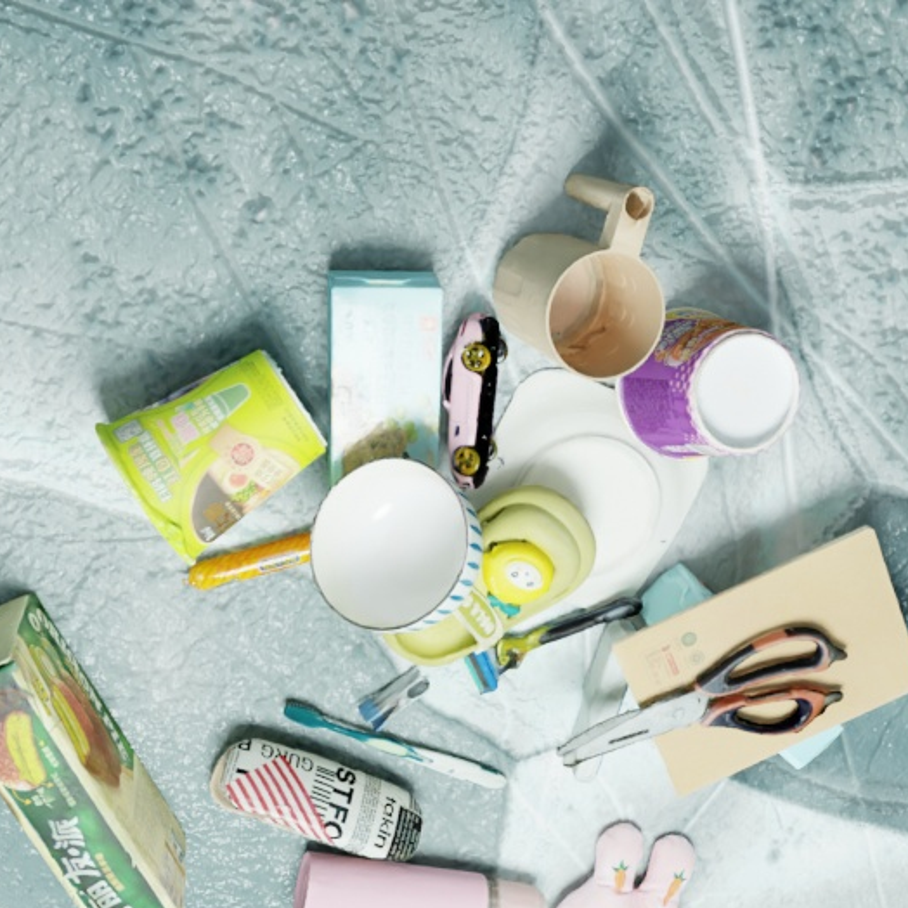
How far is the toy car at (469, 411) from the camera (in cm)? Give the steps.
Edge pixels: (484, 312), (458, 486)
Actual size ≈ 12.1 cm
Apparent size = sqrt((484 - 458)^2 + (486 - 312)^2) = 176 px
Focal length ≈ 1590 px
Depth = focal length * actual size / apparent size = 1590 * 12.1 / 176 = 109.3 cm
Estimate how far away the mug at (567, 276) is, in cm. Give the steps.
Edge pixels: (583, 174), (583, 376)
Actual size ≈ 13.3 cm
Apparent size = 376 - 174 = 202 px
Depth = focal length * actual size / apparent size = 1590 * 13.3 / 202 = 104.7 cm
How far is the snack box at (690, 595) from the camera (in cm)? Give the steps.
Edge pixels: (651, 582), (823, 754)
Actual size ≈ 18.8 cm
Apparent size = sqrt((823 - 651)^2 + (754 - 582)^2) = 243 px
Depth = focal length * actual size / apparent size = 1590 * 18.8 / 243 = 123.0 cm
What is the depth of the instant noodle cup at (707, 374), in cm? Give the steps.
Edge pixels: (615, 383), (800, 383)
Actual size ≈ 12.7 cm
Apparent size = 800 - 615 = 185 px
Depth = focal length * actual size / apparent size = 1590 * 12.7 / 185 = 109.2 cm
